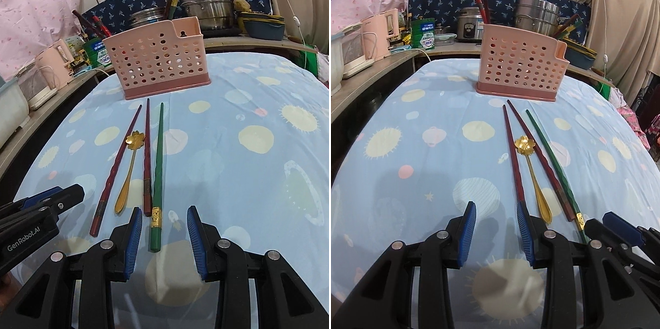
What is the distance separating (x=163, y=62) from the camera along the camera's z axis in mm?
276

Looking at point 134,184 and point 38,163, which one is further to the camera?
point 38,163

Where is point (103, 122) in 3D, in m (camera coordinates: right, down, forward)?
(-0.117, -0.081, 0.302)

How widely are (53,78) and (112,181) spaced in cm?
71.8

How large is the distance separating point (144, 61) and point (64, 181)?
252 millimetres

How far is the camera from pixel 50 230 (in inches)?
3.12

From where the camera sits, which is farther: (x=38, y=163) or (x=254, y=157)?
(x=38, y=163)

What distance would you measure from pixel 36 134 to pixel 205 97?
531 millimetres

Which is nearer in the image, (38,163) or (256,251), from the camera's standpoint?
(256,251)

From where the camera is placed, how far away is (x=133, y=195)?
6.71 inches

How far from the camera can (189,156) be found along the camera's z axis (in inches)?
7.33

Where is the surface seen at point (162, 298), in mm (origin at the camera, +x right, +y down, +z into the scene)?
(-2, 99, 97)

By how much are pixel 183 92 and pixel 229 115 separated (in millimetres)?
117

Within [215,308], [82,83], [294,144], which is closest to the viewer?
[215,308]

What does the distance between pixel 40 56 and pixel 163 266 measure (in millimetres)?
937

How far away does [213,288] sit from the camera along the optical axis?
0.308 feet

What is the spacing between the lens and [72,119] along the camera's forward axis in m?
0.372

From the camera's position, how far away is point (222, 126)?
206 mm

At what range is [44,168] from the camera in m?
0.263

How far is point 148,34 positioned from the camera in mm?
234

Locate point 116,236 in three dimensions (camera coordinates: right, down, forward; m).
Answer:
(-0.026, 0.040, 0.085)

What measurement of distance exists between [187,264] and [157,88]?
31.0 centimetres

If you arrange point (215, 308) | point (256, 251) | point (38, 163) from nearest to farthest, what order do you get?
point (215, 308) < point (256, 251) < point (38, 163)
